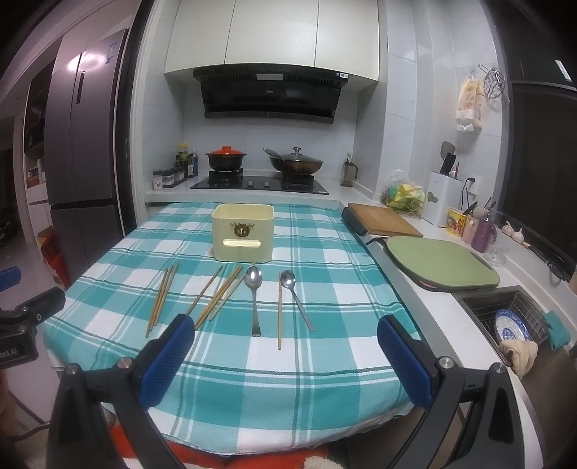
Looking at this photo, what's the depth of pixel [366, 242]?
27.4 inches
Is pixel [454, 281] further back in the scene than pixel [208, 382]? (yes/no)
yes
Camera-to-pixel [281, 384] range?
11.1 inches
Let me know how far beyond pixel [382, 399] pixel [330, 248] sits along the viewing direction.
16.9 inches
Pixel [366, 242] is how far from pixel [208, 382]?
24.1 inches
